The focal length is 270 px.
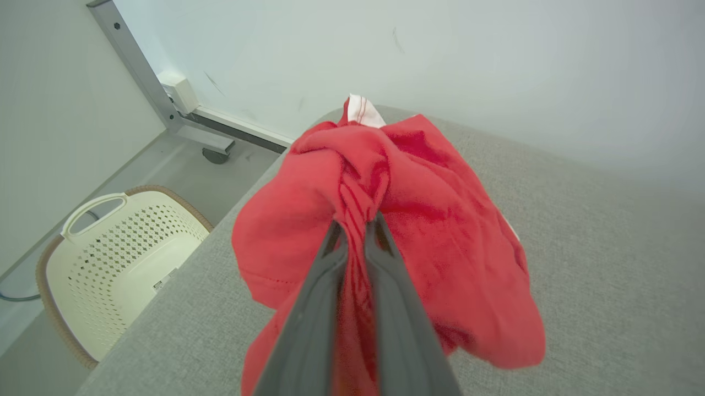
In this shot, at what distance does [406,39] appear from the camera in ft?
1.25

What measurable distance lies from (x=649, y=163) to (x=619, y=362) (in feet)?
1.12

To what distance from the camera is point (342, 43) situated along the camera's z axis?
16.80 inches

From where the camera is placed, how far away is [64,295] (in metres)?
0.42

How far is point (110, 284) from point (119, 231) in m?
0.11

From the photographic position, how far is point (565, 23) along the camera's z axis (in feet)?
0.96

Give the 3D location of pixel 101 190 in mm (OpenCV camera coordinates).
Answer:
(-604, -45, 604)

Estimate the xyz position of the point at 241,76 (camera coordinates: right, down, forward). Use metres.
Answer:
(-0.250, -0.292, 0.578)

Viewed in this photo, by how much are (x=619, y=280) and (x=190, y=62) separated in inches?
32.86

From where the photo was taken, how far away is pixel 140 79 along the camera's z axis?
0.59m

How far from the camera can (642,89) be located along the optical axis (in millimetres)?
299

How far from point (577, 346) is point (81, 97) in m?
0.84

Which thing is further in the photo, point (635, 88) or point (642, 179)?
point (642, 179)

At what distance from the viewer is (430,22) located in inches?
13.92

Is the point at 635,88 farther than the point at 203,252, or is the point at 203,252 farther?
the point at 635,88

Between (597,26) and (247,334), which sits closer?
(247,334)

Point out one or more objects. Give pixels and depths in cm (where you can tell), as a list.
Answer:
- cream laundry basket (121, 248): 53.1 cm
- red garment (434, 230)

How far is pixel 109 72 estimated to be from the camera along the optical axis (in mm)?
538
